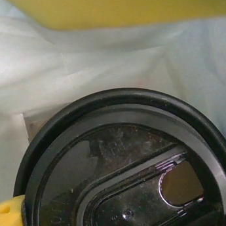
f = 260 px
Prompt: What's the range from the camera to pixel 166,125?
Response: Roughly 80 mm

Prompt: Please tell me the depth of pixel 29,147 as seen from the camera.
Response: Roughly 94 mm

Prompt: Estimate how far pixel 143,137 lies from pixel 166,125 in the physical scene.
Response: Roughly 9 mm

Prompt: What is the distance between the camera and pixel 7,212?
Response: Roughly 81 mm

